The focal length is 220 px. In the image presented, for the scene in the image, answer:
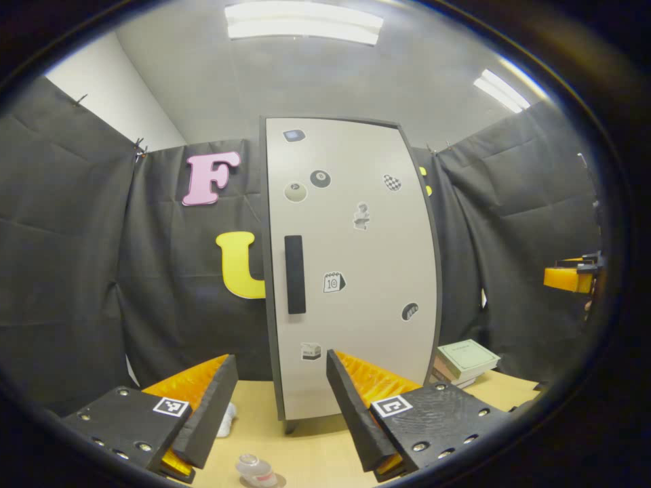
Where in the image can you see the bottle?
(255, 469)

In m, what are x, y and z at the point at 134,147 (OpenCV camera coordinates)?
(-1.038, -0.654, 0.751)

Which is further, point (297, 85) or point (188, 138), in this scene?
point (188, 138)

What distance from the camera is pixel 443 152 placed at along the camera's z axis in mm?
1279

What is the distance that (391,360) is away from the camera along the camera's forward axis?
1.229 ft

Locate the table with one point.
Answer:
[310,454]

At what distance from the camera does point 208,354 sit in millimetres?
669

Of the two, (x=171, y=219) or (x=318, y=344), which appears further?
(x=171, y=219)

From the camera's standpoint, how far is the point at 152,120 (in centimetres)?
131.1

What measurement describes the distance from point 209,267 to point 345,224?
622 mm

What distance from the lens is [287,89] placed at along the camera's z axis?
170.6cm

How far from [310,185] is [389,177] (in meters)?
0.177

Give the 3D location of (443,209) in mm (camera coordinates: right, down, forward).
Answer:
(745, -240, 1191)

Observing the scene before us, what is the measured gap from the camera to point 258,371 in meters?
0.689

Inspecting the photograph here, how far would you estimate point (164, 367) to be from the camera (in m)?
0.601

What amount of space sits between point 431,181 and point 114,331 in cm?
193.2

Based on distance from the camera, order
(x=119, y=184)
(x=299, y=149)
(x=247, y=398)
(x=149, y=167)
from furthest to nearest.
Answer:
(x=149, y=167)
(x=119, y=184)
(x=247, y=398)
(x=299, y=149)

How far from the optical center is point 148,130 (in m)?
1.281

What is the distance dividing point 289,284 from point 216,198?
73.0 cm
